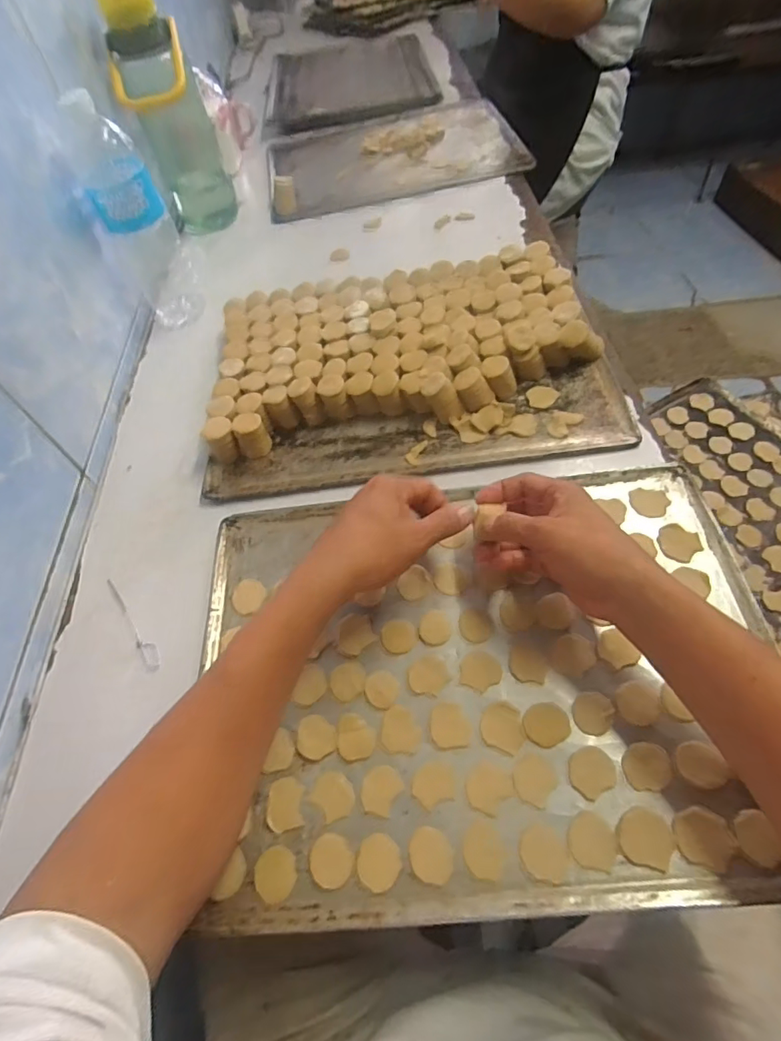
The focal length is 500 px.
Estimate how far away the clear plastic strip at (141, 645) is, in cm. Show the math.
Edge pixels: (111, 579), (154, 671)
True span ~ 9.4 cm
Apparent span = sqrt((154 - 111)**2 + (671 - 579)**2) = 102 px
Distance from the camera = focal length * true span / apparent span = 500 * 9.4 / 102 = 46.1 cm
